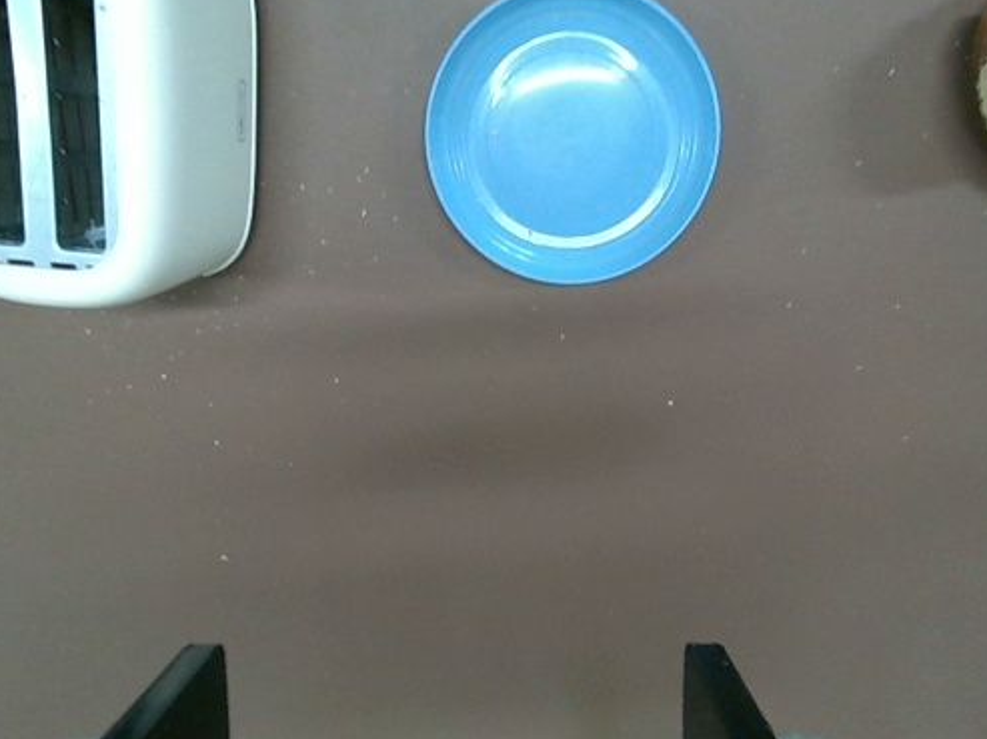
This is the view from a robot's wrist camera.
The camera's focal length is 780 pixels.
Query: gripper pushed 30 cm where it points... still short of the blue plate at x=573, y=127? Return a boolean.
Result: true
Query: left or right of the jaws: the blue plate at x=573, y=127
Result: right
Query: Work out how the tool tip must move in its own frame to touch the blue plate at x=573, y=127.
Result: right 5.5 cm, up 19.4 cm and forward 38.8 cm
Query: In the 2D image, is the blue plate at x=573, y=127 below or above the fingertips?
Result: above
